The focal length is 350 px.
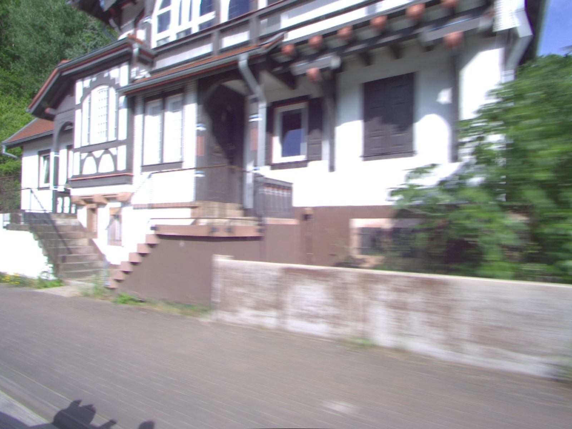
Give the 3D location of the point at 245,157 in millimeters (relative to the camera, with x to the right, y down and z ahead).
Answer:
(-1003, -1342, 8720)

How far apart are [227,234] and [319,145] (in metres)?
3.13

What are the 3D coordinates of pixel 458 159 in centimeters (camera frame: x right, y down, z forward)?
(303, -92, 616)

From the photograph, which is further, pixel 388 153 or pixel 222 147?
pixel 222 147

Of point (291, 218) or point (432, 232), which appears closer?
point (432, 232)

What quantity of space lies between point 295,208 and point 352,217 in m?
1.36

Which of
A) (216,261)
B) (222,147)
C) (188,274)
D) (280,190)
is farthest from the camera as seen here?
(222,147)

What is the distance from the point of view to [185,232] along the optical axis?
237 inches

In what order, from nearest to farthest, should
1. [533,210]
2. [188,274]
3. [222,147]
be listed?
[533,210]
[188,274]
[222,147]

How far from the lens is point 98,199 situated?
907cm

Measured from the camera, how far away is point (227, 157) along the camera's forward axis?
8.40m

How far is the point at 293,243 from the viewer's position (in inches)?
304

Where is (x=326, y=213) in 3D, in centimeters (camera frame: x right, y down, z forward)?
(86, -1, 749)

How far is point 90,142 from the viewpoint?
934 centimetres

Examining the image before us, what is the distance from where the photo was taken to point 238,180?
8611 mm

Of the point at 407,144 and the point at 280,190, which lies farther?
the point at 280,190

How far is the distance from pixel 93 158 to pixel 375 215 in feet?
23.9

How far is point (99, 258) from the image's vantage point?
9.32 meters

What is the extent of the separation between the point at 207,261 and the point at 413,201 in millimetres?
3450

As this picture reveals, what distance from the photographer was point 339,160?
7.48 meters

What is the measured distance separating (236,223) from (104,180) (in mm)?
4195

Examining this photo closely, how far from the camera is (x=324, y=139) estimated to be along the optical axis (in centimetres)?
766

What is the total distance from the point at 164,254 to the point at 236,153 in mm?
3171
